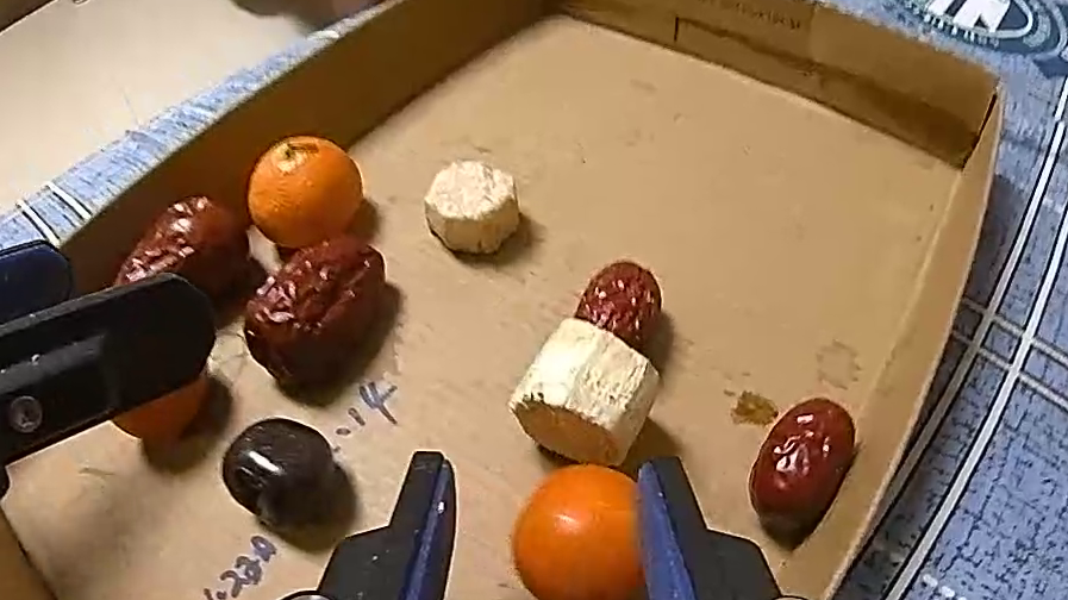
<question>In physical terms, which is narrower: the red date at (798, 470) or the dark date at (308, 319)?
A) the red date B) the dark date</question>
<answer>A) the red date</answer>
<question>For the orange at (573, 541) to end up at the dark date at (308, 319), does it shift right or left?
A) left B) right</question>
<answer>A) left</answer>
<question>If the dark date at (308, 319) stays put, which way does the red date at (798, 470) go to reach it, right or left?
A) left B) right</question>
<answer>A) left</answer>
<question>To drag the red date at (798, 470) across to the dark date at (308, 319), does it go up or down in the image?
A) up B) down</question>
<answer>A) up</answer>
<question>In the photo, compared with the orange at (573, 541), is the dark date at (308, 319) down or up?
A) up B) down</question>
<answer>A) up</answer>
